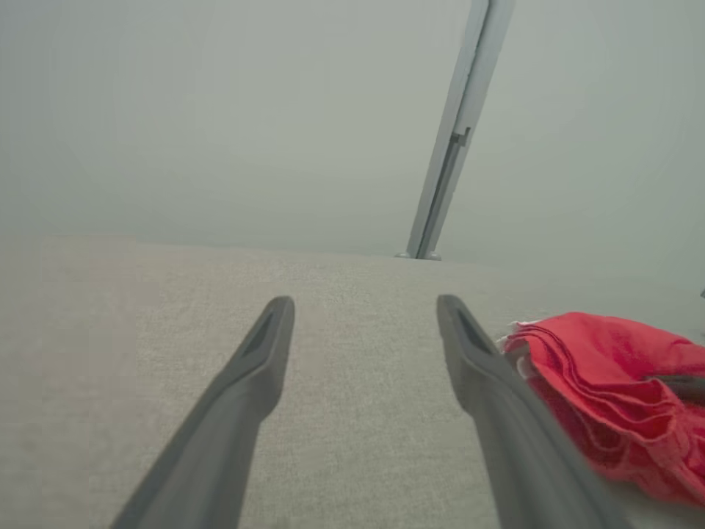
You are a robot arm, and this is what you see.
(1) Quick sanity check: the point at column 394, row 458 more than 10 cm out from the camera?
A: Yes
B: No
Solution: A
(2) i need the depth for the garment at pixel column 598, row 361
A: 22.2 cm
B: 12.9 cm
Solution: A
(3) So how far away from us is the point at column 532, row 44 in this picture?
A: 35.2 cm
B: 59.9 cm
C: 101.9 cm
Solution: B
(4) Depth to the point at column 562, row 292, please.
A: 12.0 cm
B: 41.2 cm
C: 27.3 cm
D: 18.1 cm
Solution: B
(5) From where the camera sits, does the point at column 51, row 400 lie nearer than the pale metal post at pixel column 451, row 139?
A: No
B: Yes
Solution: B
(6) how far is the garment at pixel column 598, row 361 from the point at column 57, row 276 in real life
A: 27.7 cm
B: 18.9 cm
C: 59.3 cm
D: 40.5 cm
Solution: D
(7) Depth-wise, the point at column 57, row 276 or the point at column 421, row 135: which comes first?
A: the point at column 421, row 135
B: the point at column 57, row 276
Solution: B
